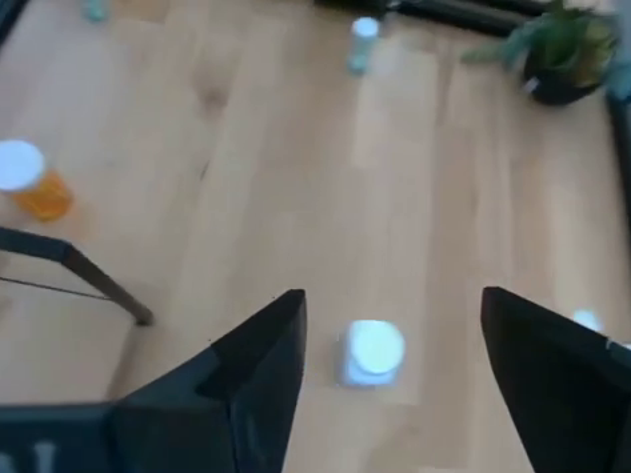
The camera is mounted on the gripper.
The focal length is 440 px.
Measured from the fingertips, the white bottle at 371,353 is 219 mm away.
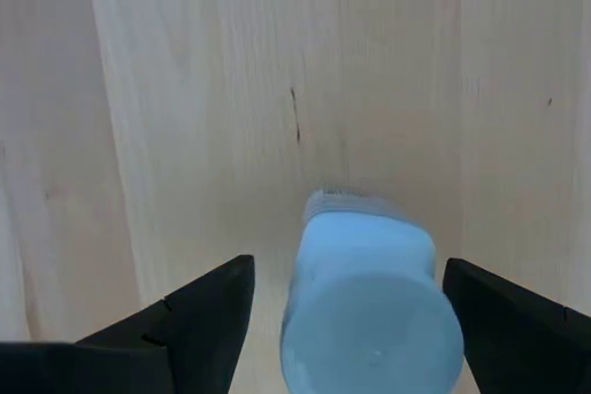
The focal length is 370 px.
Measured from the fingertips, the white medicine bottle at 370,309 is 36 mm away.
